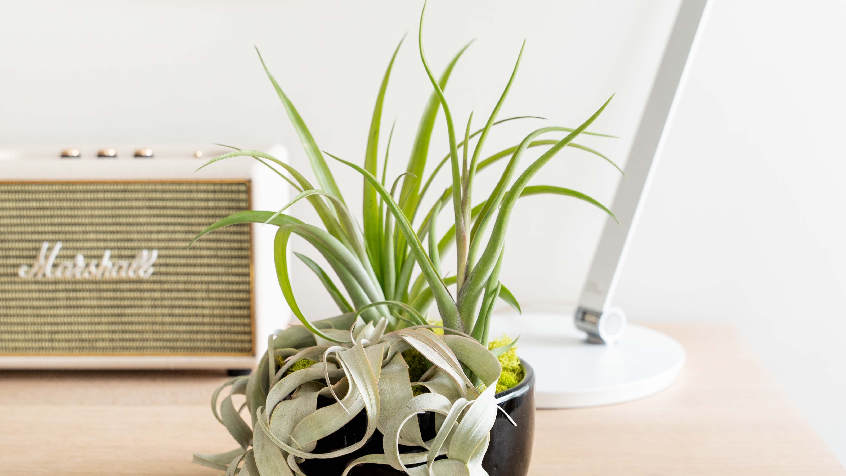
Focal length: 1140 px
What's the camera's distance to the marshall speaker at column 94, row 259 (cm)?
87.3
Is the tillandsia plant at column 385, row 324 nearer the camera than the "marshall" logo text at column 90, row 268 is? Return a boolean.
true
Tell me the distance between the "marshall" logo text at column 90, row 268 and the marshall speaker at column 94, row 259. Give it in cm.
0.7
